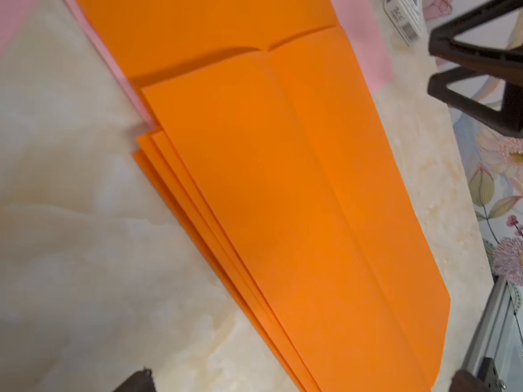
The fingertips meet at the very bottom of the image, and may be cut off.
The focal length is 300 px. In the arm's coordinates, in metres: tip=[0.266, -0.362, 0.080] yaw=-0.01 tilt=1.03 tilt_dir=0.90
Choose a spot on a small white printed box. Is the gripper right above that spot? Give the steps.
Small white printed box: pixel (406, 2)
Spot straight below the gripper: (200, 363)
Error right in the image ~ 0.215 m
Error up in the image ~ 0.356 m
Image right, in the arm's axes = (cos(yaw), sin(yaw)) = (cos(-0.01), sin(-0.01)) = (1.000, -0.010)
Image up, in the arm's axes = (-sin(yaw), cos(yaw)) = (0.010, 1.000)
Move = error right * image right + error up * image up = 0.215 * (1.000, -0.010) + 0.356 * (0.010, 1.000) = (0.219, 0.354) m
Goal = tip + move = (0.266, -0.362) + (0.219, 0.354) = (0.485, -0.008) m
Length of the move = sqrt(0.219**2 + 0.354**2) = 0.416 m
Lined up (within 0.02 m)? 0.416 >= 0.02, so no
